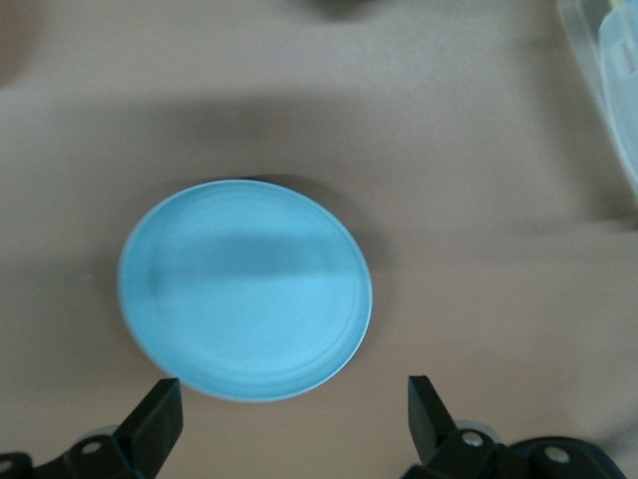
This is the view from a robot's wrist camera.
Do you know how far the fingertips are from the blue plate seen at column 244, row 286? From the fingertips, the distance to the blue plate seen at column 244, row 286 comes to 6.9 in.
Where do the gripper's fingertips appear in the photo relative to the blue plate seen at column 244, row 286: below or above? The gripper's fingertips appear below the blue plate seen at column 244, row 286 in the photo.
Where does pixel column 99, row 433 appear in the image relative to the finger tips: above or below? In the image, pixel column 99, row 433 is below the finger tips.
